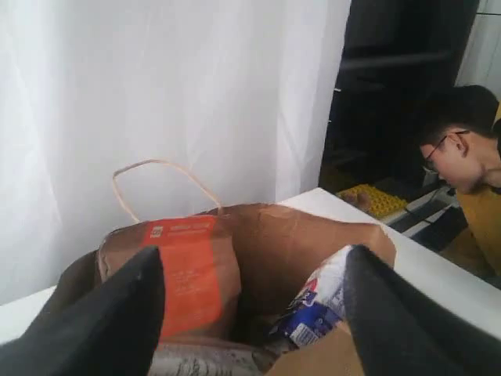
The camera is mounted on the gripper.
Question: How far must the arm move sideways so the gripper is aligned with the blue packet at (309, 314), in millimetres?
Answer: right by 41

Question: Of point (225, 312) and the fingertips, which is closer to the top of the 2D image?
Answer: the fingertips

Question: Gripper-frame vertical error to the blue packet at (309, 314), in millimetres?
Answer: down by 121

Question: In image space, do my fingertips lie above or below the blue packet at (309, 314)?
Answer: above

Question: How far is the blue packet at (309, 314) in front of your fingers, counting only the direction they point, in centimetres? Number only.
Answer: 12.2

